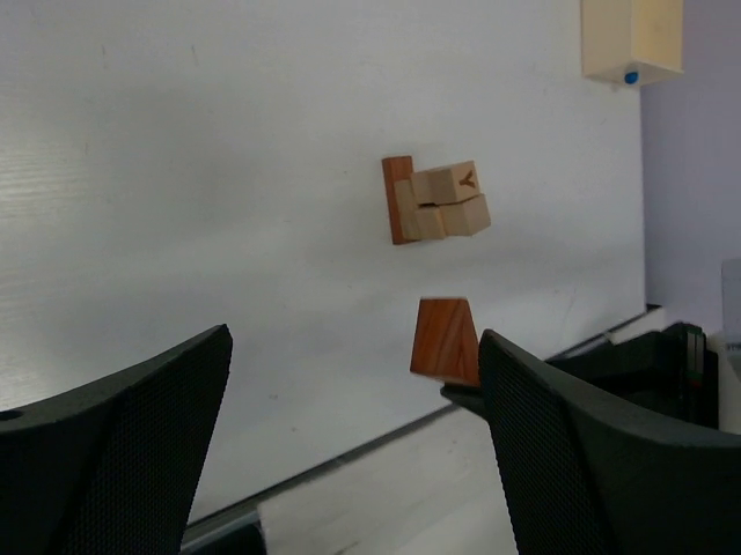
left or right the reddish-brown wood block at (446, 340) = Right
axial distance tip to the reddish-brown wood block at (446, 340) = 48 millimeters
